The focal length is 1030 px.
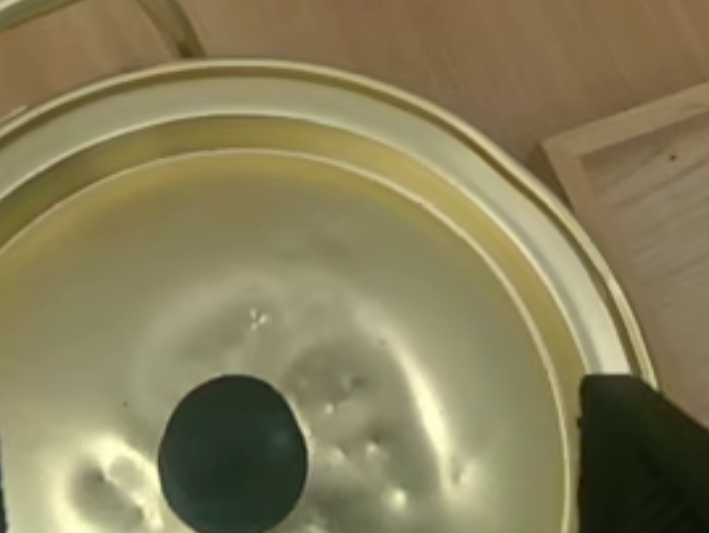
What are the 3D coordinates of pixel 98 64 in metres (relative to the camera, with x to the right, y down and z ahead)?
(-0.075, -0.060, 0.301)

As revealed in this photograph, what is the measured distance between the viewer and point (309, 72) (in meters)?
0.22

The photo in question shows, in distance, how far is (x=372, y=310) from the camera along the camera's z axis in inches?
8.28

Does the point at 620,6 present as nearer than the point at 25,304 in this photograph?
No

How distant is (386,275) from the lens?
214mm

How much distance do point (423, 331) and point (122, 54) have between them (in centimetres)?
14.5

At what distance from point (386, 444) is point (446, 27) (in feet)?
0.51

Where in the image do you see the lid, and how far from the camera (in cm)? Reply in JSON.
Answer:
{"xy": [325, 296], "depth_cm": 21.0}

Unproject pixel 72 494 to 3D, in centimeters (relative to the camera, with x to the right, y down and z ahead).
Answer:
(-5.2, 4.2, 19.6)

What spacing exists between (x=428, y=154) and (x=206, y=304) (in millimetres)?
56

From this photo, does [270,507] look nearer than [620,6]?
Yes

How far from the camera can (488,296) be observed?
0.707 feet

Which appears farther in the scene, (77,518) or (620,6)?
(620,6)

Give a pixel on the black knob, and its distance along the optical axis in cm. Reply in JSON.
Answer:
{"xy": [233, 455], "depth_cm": 17.5}

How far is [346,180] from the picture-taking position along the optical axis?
0.22 metres

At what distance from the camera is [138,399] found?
0.20 m

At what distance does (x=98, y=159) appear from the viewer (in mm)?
216

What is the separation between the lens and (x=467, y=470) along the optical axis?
203 mm
